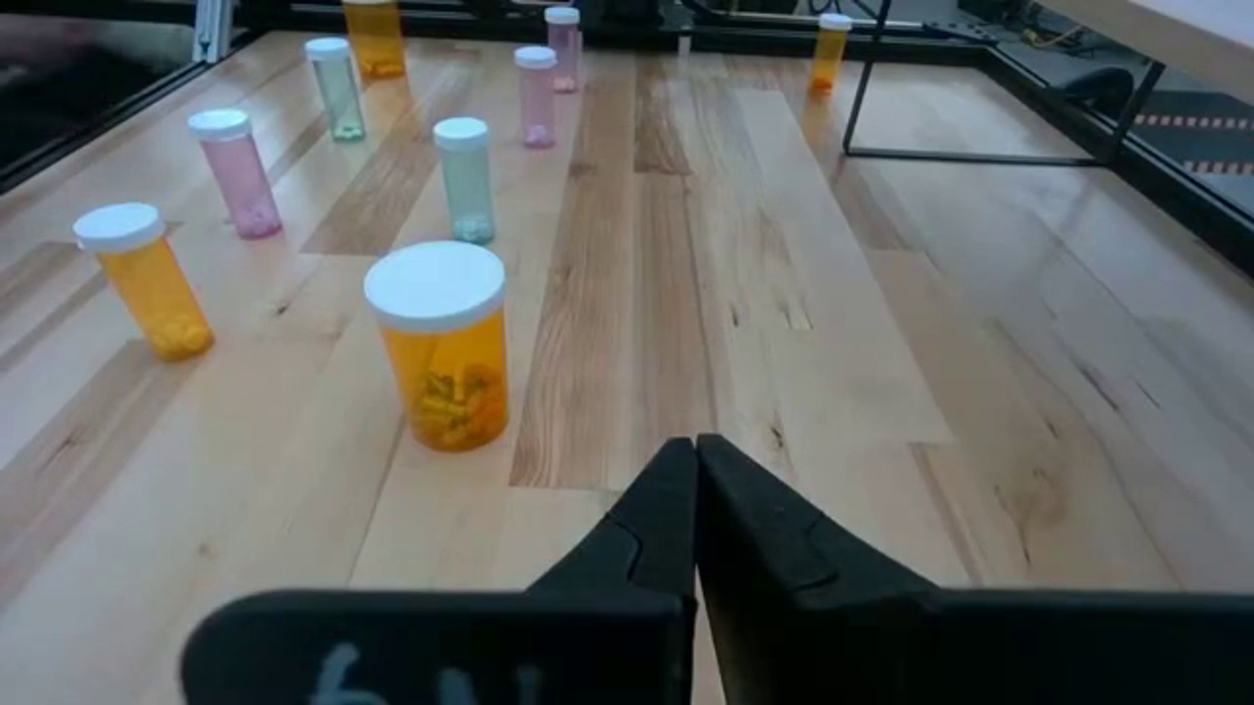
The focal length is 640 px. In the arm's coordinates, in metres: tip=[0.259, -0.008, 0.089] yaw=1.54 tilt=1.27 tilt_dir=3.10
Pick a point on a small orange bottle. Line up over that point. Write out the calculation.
Small orange bottle: pixel (437, 282)
Going straight down, the gripper lands: below the picture
Offset right in the picture ≈ -0.075 m
Offset up in the picture ≈ 0.101 m
Picture right, in the arm's axes = (cos(yaw), sin(yaw)) = (cos(1.54), sin(1.54)) = (0.031, 1.000)
Picture up, in the arm's axes = (-sin(yaw), cos(yaw)) = (-1.000, 0.031)
Move = offset right · picture right + offset up · picture up = -0.075 · (0.031, 1.000) + 0.101 · (-1.000, 0.031) = (-0.103, -0.072) m
Target = tip + move = (0.259, -0.008) + (-0.103, -0.072) = (0.156, -0.080) m
Distance to move = √((-0.103)² + (-0.072)²) = 0.126 m
Lined up before moving (within 0.02 m)? 0.126 ≥ 0.02, so no
